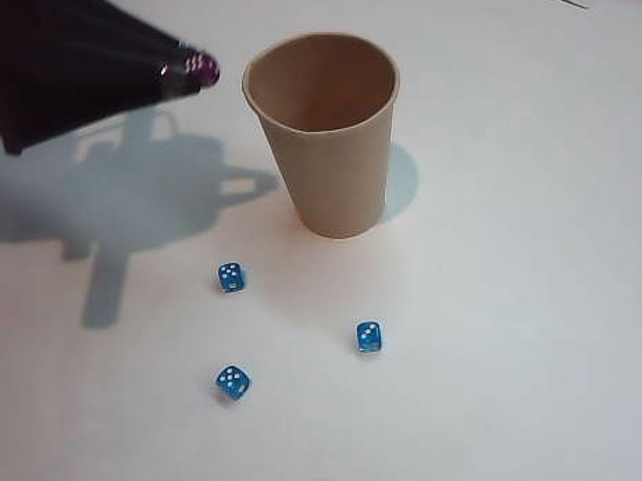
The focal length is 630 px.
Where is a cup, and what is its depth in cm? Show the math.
Pixel: (321, 89)
Opposite edges: (300, 36), (380, 214)
Apparent size = √((380 − 300)² + (214 − 36)²) = 195 px
Actual size ≈ 10.4 cm
Distance = focal length × actual size ÷ apparent size = 630 × 10.4 ÷ 195 = 33.6 cm
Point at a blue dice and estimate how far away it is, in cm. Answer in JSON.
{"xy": [231, 381], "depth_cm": 30.4}
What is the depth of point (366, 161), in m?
0.314
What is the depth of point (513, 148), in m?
0.401
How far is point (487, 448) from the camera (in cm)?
29.2
